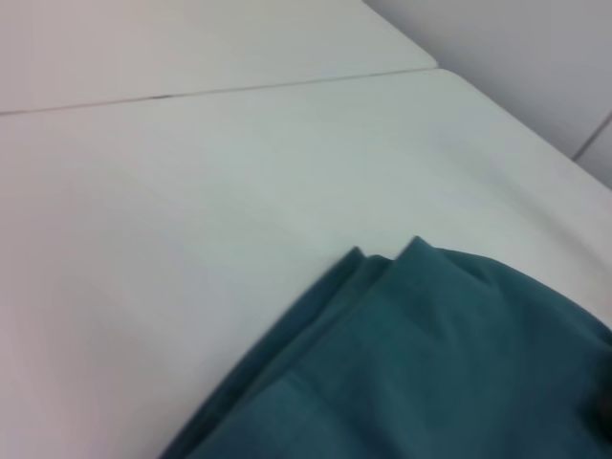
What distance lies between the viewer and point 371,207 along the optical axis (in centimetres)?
42.8

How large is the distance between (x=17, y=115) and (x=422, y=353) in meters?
0.260

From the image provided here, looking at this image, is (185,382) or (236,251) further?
(236,251)

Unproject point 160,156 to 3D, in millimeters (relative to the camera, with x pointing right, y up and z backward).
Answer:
(-87, 48, -364)

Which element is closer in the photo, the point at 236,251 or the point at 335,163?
the point at 236,251

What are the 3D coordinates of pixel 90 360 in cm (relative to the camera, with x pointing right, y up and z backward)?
(-8.7, -5.3, -24.5)

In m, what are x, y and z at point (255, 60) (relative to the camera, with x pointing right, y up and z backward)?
(-0.040, 0.156, -0.526)

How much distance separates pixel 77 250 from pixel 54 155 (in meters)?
0.072

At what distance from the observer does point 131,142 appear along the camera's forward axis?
36.3 centimetres

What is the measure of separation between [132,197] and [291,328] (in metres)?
0.117

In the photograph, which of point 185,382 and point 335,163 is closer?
point 185,382

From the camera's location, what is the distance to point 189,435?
0.237 meters

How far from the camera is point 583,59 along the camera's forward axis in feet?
2.233

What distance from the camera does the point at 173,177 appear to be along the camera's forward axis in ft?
1.165

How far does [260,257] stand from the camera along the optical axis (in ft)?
1.101

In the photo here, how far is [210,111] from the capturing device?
429 millimetres

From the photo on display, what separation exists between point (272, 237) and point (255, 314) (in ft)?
0.213

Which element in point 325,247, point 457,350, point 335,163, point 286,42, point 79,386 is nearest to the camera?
point 79,386

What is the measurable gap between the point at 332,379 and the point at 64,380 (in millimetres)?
114

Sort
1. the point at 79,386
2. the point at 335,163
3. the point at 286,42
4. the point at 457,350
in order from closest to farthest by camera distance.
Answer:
the point at 79,386
the point at 457,350
the point at 335,163
the point at 286,42

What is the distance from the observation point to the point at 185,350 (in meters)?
0.268

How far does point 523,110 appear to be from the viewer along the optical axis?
2.420 ft

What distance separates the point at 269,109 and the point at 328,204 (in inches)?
4.38
